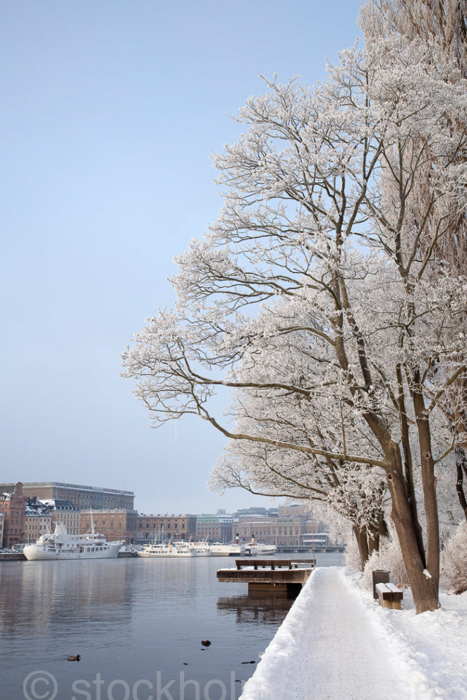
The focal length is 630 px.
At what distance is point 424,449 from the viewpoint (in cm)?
1375

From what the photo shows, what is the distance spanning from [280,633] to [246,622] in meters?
13.8

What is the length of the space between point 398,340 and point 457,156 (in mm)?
5030

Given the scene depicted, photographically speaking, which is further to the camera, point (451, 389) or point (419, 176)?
point (419, 176)

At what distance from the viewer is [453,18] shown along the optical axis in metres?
16.8

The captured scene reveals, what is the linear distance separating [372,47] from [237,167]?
371 cm

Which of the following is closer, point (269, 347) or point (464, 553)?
point (269, 347)

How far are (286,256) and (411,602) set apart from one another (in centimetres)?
931

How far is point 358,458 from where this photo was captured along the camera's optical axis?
13.1m

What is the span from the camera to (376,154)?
42.9 feet

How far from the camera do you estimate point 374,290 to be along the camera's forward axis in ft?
50.2

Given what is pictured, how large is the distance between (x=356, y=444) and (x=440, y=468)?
543 cm

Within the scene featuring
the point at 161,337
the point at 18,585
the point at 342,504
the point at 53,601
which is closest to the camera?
the point at 161,337

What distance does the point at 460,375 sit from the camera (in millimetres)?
15263

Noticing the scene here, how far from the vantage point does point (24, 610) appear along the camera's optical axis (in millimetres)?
29808

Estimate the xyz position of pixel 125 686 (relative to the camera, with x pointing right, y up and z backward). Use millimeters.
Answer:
(-2441, -7593, -14194)

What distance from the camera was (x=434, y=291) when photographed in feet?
40.7

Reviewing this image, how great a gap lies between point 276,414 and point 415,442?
8139mm

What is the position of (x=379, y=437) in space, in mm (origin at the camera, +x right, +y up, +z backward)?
(3119, -1855, -13440)

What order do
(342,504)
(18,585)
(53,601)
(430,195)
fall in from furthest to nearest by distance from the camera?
(18,585) > (53,601) > (342,504) > (430,195)

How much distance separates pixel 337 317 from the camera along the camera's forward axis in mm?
13322

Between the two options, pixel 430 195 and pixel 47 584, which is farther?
pixel 47 584

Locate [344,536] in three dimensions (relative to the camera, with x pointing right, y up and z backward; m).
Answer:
(7.16, -12.01, -40.61)
